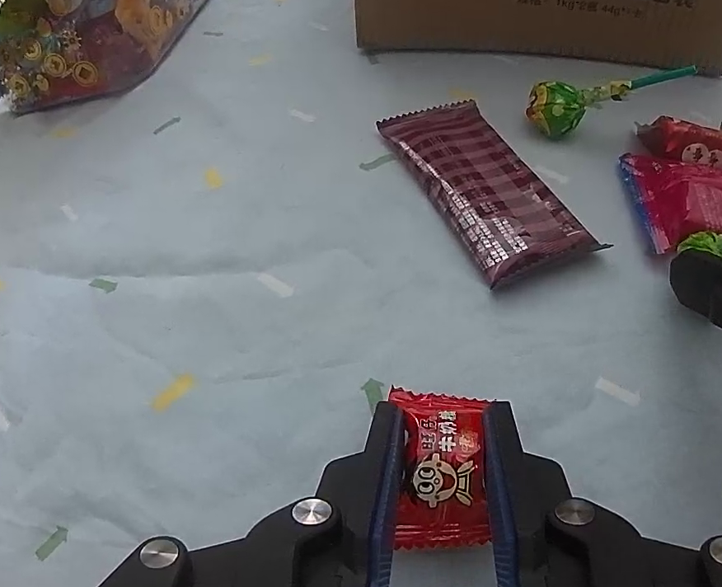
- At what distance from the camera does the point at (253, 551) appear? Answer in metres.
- ~0.067 metres.
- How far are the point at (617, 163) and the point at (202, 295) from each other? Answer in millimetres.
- ~174 millimetres.
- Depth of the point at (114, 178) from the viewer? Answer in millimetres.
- ~206 millimetres.
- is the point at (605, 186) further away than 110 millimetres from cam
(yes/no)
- Yes.
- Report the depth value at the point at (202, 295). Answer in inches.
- ~6.5 inches.
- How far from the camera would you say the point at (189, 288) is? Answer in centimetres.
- ~16.7 centimetres.
